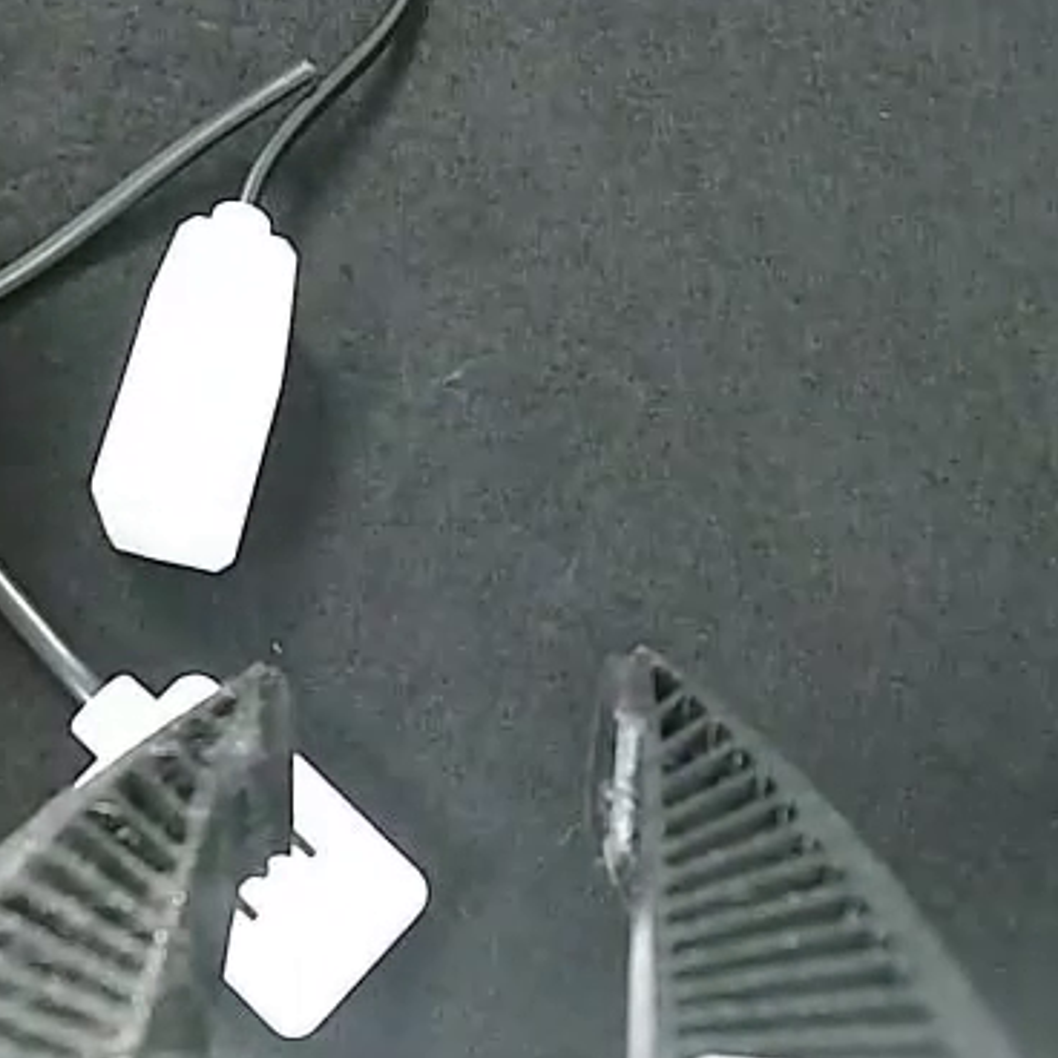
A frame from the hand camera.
Question: What's the small white plug located at (205,369)'s width?
Answer: 0.023 m or so.

Question: How long is the small white plug located at (205,369) physically?
Answer: Approximately 0.058 m.

